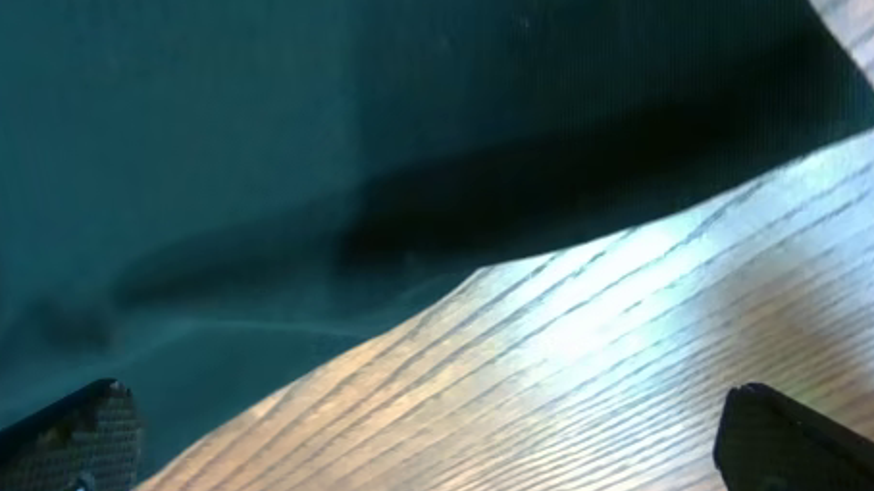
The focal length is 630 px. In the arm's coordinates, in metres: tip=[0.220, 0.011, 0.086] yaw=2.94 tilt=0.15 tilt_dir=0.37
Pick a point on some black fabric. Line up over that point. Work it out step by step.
Black fabric: pixel (247, 81)
Where the gripper would land: (473, 147)
Error right in the image ≈ -0.064 m
Error up in the image ≈ 0.015 m
Image right, in the arm's axes = (cos(yaw), sin(yaw)) = (cos(2.94), sin(2.94)) = (-0.980, 0.200)
Image up, in the arm's axes = (-sin(yaw), cos(yaw)) = (-0.200, -0.980)
Move = error right · image right + error up · image up = -0.064 · (-0.980, 0.200) + 0.015 · (-0.200, -0.980) = (0.060, -0.028) m
New position = tip + move = (0.220, 0.011) + (0.060, -0.028) = (0.280, -0.017) m
Distance to move = √(0.060² + (-0.028)²) = 0.066 m
Already lined up (within 0.02 m)? 0.066 ≥ 0.02, so no
